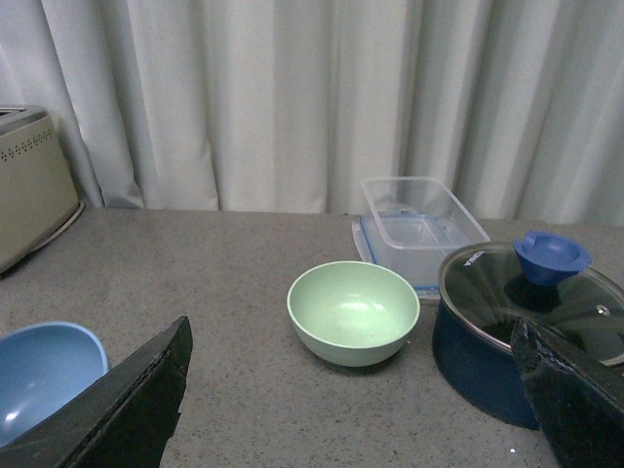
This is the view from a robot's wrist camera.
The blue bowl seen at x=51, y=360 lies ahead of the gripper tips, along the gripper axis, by 0.16 m.
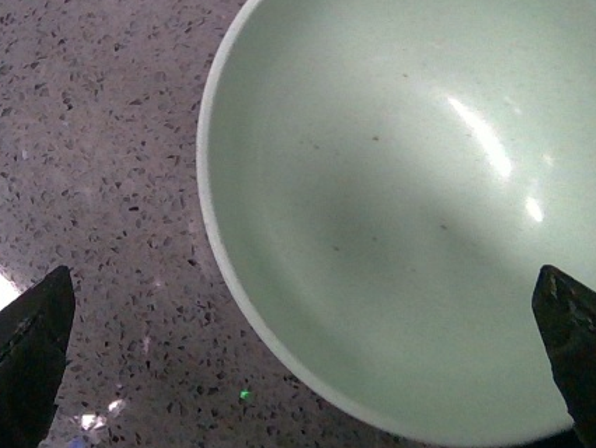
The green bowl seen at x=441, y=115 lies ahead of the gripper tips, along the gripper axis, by 0.09 m.
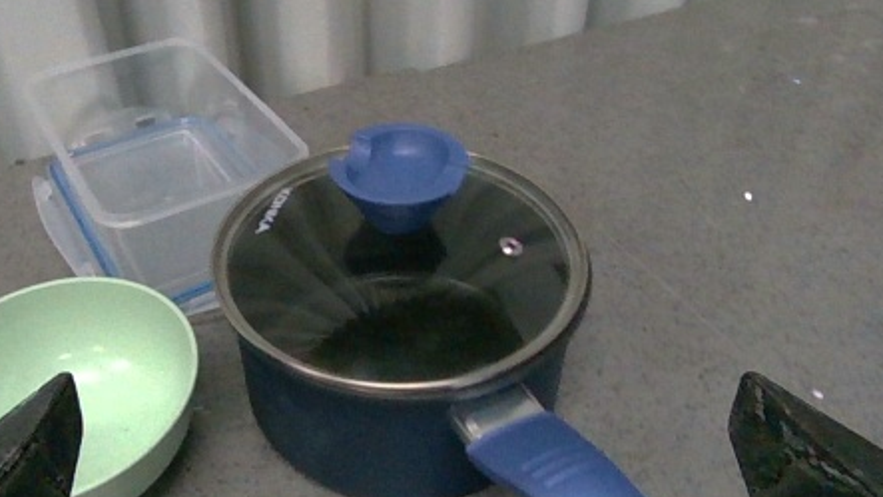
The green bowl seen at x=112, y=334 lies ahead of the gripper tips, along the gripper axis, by 0.25 m.
